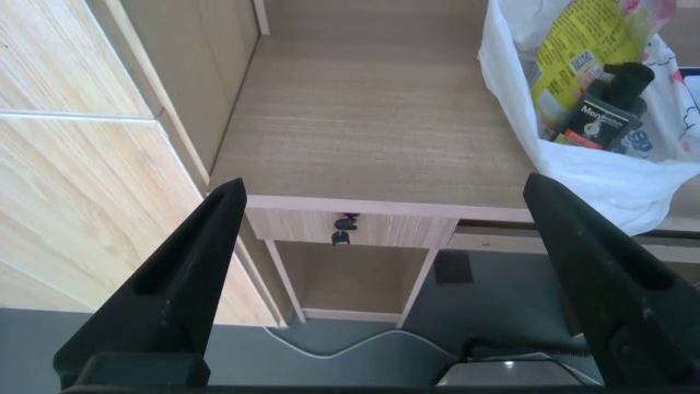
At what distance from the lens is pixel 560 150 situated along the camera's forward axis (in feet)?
1.12

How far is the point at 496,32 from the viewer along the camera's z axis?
419mm

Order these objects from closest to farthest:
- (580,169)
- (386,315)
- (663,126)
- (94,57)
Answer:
(94,57) → (580,169) → (663,126) → (386,315)

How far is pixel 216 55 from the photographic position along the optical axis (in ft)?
1.44

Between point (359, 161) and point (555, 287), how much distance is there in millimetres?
959

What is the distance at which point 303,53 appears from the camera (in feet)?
1.89

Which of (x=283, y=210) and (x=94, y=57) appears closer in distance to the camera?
(x=94, y=57)

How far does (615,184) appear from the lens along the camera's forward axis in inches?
13.85

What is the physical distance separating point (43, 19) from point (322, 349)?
0.93m

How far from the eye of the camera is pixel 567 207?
106 mm

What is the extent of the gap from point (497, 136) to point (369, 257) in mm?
603

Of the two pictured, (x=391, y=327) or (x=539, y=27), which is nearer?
(x=539, y=27)

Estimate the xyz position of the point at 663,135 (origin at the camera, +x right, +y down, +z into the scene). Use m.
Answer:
(0.372, -0.081, 0.423)

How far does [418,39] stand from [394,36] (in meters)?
0.04

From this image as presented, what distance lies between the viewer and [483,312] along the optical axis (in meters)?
1.06

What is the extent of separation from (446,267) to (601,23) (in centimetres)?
80.4

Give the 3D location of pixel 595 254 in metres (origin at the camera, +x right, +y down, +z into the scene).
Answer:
(0.062, 0.013, 0.089)

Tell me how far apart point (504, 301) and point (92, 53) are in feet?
3.68

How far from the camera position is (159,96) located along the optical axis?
0.33m

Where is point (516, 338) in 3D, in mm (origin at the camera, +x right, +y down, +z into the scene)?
(480, 385, 1024)

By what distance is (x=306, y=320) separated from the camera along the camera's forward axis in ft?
3.41

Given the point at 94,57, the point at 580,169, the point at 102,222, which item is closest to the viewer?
the point at 94,57

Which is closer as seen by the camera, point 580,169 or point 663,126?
point 580,169
